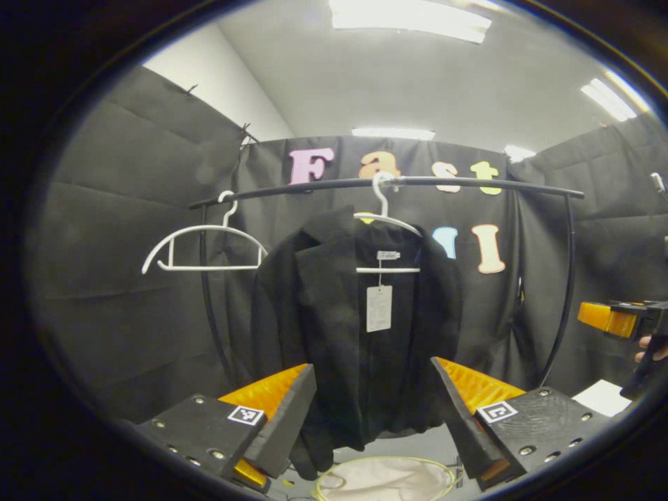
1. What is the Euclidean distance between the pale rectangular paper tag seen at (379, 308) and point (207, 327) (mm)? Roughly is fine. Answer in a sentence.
The Euclidean distance from the pale rectangular paper tag seen at (379, 308) to point (207, 327) measures 920 millimeters.
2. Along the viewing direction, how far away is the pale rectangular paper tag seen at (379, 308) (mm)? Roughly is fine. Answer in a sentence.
From the viewpoint of this photo, the pale rectangular paper tag seen at (379, 308) is 388 millimeters away.
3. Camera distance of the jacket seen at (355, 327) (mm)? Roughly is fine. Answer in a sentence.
The camera is separated from the jacket seen at (355, 327) by 263 millimeters.
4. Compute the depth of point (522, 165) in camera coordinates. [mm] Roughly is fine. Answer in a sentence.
The distance from the camera to point (522, 165) comes out to 861 millimeters.
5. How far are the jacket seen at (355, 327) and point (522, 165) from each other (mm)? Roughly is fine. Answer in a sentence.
As the crow flies, the jacket seen at (355, 327) to point (522, 165) is 1399 millimeters.
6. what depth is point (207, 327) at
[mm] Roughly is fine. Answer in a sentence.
As far as I can tell, point (207, 327) is 896 millimeters from the camera.
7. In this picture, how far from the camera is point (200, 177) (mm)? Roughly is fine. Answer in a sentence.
The distance from the camera to point (200, 177) is 1005 millimeters.
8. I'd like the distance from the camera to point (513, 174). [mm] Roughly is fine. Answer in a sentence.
The camera is separated from point (513, 174) by 897 millimeters.
